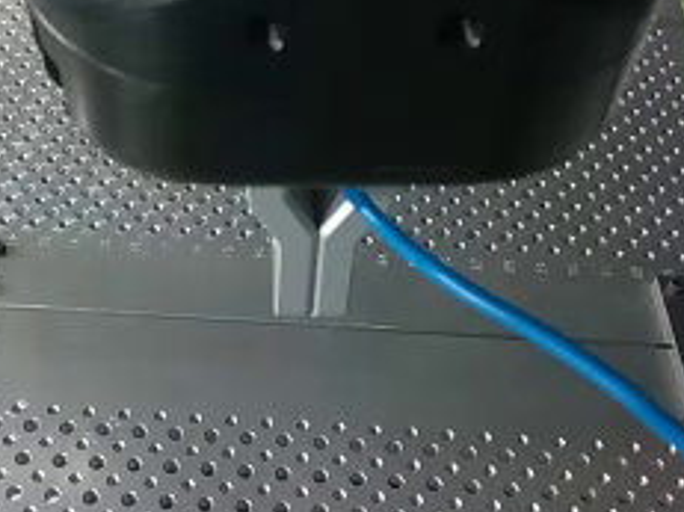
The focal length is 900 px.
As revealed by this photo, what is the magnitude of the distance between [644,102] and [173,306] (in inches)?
15.51

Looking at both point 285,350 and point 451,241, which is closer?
point 285,350

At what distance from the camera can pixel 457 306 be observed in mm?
563

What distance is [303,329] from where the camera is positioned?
539 mm

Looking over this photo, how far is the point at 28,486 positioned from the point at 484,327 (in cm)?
27.9

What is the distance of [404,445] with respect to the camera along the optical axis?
497 mm

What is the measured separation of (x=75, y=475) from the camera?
0.46 metres

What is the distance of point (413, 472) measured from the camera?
48.7 centimetres

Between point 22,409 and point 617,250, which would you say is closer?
point 22,409

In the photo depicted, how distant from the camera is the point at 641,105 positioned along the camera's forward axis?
70.4cm

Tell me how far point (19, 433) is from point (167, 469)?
0.09 m

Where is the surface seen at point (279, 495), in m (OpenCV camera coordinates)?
(-0.032, 0.126, 0.469)

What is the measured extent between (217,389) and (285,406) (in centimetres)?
4.0

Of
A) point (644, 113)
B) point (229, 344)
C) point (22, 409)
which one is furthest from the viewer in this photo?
point (644, 113)

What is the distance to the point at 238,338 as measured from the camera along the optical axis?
530 millimetres

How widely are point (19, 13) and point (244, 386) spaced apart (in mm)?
400

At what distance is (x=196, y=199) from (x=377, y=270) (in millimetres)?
131

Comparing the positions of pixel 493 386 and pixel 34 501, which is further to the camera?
pixel 493 386

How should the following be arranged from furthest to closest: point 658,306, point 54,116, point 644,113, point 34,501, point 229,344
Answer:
point 644,113
point 54,116
point 658,306
point 229,344
point 34,501

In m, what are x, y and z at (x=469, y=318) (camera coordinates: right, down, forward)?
(0.077, 0.038, 0.558)

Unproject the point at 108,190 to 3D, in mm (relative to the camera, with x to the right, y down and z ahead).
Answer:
(-158, -44, 597)

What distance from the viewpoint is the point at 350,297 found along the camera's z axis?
558 millimetres

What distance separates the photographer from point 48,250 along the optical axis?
559 millimetres
